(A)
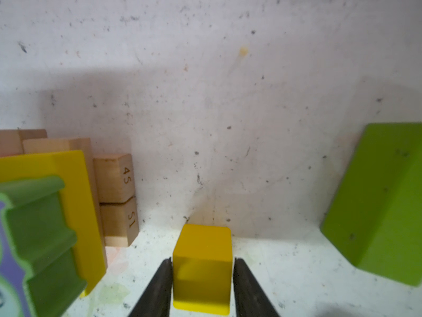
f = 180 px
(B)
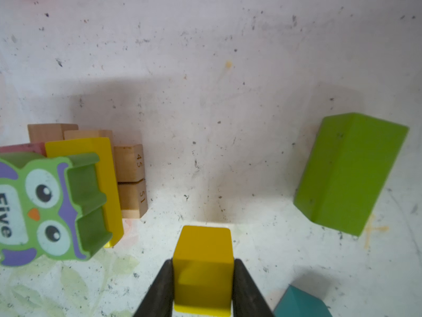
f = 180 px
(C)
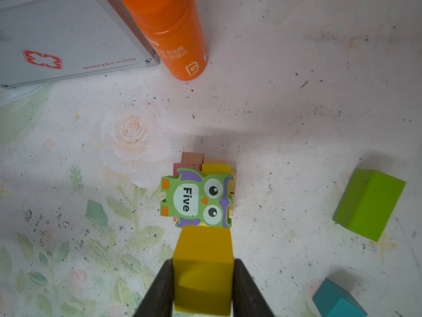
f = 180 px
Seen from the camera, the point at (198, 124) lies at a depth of 22.8 centimeters.
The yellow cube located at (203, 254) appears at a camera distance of 8.6 centimeters.
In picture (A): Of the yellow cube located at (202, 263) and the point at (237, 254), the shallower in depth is the yellow cube located at (202, 263).
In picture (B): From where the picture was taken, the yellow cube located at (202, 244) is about 9.4 centimeters away.
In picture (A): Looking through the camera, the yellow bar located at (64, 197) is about 6.5 centimeters away.
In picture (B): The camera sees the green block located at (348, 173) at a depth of 10.0 centimeters.
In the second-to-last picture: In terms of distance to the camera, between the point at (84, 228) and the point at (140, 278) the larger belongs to the point at (140, 278).
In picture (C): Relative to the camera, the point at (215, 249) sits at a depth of 9.1 centimeters.
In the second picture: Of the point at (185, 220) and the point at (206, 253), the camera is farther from the point at (185, 220).
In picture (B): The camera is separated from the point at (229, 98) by 12.8 centimeters.
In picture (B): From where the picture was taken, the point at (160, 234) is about 14.4 centimeters away.
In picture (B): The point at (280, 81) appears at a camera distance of 12.4 centimeters.
